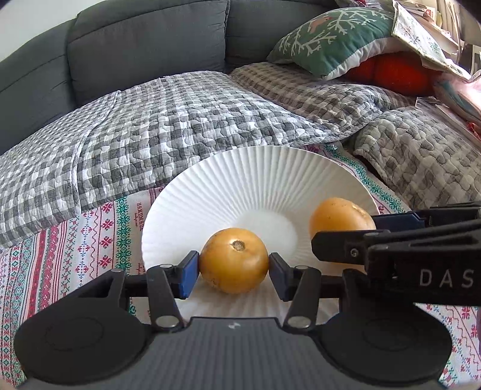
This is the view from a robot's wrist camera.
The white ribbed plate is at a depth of 243 mm.
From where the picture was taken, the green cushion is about 320 mm away.
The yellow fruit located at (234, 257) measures 46 mm across.
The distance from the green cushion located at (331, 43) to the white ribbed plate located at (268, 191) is 345 mm.
